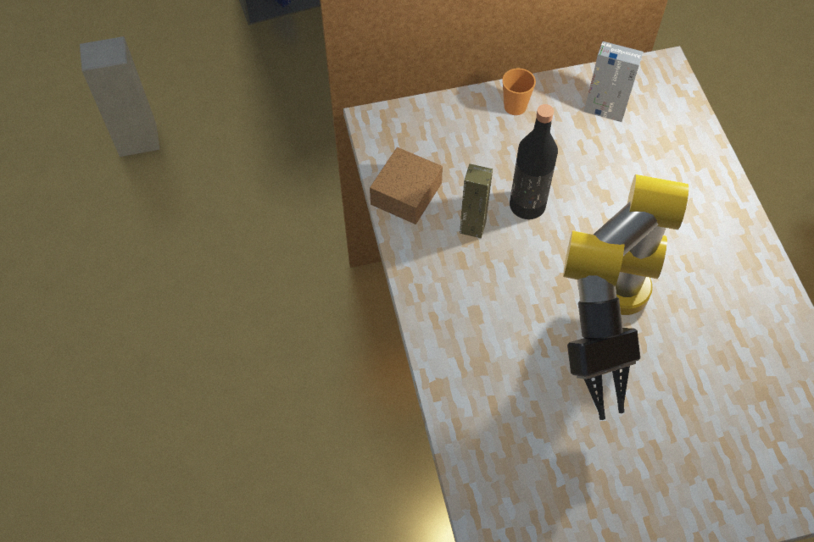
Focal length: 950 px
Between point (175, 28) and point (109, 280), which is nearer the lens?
Point (109, 280).
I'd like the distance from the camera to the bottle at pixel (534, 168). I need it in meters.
Approx. 1.80 meters.
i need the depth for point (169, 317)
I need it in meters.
Approx. 2.85 meters.
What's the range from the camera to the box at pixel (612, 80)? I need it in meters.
Approx. 1.98 meters.
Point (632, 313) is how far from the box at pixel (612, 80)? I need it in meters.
Approx. 0.50 meters.
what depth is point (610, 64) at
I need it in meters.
Approx. 1.94 meters.
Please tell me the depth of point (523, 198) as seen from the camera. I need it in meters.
Approx. 1.89 meters.
